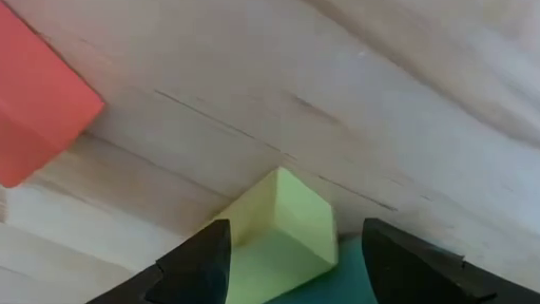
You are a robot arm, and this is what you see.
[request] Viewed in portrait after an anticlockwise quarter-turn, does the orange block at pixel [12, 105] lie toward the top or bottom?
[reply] bottom
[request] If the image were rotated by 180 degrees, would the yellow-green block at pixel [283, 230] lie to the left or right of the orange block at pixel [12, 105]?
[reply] left
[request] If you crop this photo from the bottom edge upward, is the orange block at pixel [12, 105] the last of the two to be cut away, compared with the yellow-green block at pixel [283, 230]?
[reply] yes
